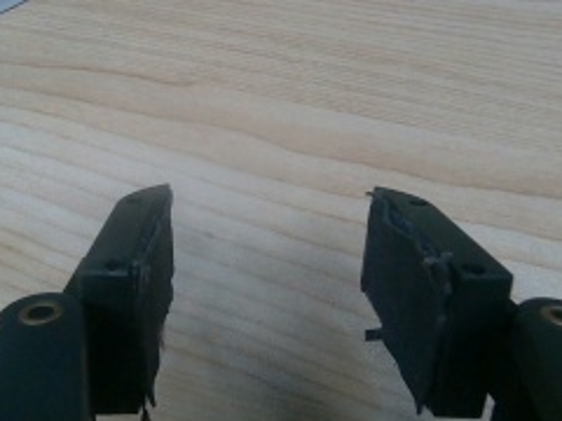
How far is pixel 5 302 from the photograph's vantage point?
120 mm

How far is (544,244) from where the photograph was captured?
13.9 cm

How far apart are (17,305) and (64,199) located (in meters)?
0.08

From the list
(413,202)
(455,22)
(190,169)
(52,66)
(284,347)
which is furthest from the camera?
(455,22)

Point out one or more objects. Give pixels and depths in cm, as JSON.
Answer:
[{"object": "table", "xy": [425, 66], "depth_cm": 17.5}]

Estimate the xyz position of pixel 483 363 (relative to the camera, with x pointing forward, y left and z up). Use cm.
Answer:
(7.7, -2.9, -2.2)

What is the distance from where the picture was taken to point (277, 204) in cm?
14.1

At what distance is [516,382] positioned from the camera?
0.224 feet

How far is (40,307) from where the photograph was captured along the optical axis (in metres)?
0.07

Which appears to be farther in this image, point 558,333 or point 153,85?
point 153,85

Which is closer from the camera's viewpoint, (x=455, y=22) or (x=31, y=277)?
(x=31, y=277)

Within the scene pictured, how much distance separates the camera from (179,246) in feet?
0.43

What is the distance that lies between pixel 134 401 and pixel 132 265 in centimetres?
2.1

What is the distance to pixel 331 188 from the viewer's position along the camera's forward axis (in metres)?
0.14

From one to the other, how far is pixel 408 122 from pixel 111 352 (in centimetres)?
11.9

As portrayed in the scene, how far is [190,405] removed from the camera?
0.11 meters

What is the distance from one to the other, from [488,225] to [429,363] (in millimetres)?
74

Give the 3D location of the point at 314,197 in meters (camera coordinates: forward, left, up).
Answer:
(0.143, -0.009, 0.004)
